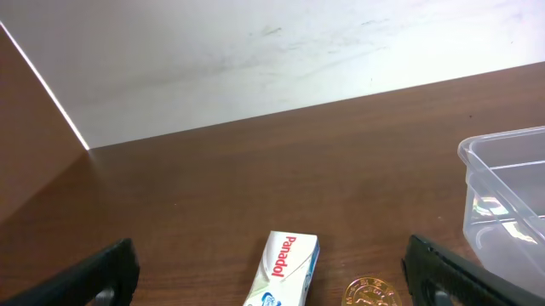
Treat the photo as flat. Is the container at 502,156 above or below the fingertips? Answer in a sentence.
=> In the photo, the container at 502,156 is above the fingertips.
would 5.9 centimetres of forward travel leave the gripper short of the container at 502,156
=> yes
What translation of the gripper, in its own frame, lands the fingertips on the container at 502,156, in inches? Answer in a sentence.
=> In the end effector's frame, the offset from the fingertips to the container at 502,156 is 7.6 inches to the right, 1.2 inches down and 5.3 inches forward.
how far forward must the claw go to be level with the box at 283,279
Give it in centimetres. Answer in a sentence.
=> The gripper's remaining advance to be level with the box at 283,279 is 9.4 centimetres.
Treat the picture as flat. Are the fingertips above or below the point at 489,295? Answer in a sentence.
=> The fingertips appear above the point at 489,295 in the picture.
